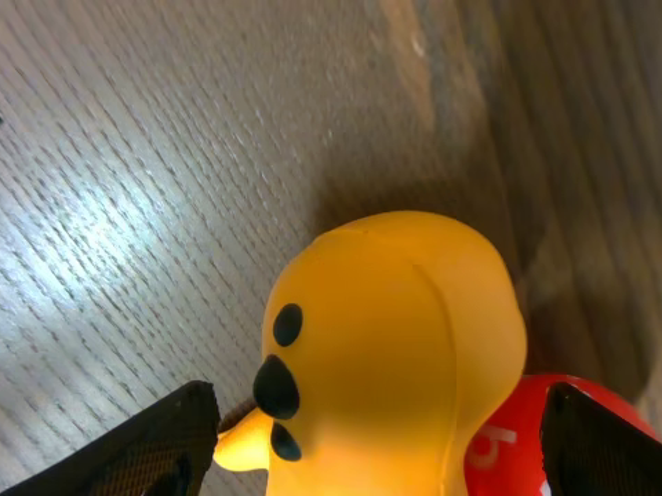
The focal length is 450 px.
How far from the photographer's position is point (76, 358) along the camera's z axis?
15.0 cm

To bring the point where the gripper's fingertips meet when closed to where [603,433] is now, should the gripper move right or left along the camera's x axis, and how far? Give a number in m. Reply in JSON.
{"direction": "right", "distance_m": 0.037}

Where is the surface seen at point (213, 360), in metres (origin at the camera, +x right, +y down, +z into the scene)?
(-0.039, 0.037, 0.153)

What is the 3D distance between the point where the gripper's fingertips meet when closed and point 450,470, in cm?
2.4

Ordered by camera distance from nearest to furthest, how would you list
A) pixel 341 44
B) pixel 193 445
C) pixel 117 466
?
pixel 117 466 → pixel 193 445 → pixel 341 44

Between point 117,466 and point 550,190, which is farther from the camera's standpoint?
point 550,190

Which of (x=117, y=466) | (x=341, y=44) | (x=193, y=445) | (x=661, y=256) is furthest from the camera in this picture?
(x=661, y=256)

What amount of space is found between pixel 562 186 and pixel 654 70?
1.90 inches

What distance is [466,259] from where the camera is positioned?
97mm

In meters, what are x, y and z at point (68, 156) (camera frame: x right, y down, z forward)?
(-0.075, -0.026, 0.135)

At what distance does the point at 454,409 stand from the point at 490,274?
3.1 cm

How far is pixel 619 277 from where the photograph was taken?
0.15 m

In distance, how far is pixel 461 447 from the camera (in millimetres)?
97

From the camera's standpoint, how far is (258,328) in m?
0.15

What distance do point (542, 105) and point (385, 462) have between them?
11.7 centimetres

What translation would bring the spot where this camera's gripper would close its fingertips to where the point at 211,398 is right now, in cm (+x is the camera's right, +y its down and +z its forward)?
(-3.4, -0.1, 0.5)

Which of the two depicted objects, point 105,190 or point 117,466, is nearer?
point 117,466

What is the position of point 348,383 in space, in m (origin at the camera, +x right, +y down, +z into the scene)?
(0.004, 0.027, 0.089)

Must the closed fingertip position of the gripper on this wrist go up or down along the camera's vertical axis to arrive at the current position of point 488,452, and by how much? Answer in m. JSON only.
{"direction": "down", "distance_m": 0.024}

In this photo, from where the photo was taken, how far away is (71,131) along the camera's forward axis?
0.438 ft

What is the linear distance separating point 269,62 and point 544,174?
95 millimetres

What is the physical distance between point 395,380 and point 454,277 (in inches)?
0.96

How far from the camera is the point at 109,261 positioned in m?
0.14

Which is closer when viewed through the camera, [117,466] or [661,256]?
[117,466]

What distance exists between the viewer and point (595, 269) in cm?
15.4

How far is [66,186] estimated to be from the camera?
0.14 m

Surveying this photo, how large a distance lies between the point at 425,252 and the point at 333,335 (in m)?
0.03
